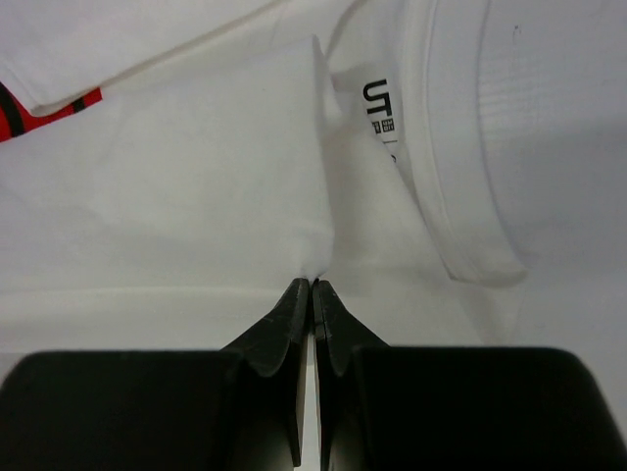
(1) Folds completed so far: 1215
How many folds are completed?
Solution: 1215 folds
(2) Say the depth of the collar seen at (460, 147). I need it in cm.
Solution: 16.3 centimetres
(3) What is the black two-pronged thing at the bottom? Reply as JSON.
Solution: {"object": "gripper"}
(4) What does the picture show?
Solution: A black gripper is at the edge of a folded white garment, with a bit of red and black print and a small black printed label visible.
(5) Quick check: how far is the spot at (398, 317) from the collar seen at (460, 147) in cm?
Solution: 8.1 centimetres
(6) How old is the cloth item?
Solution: Can't tell from the photo.
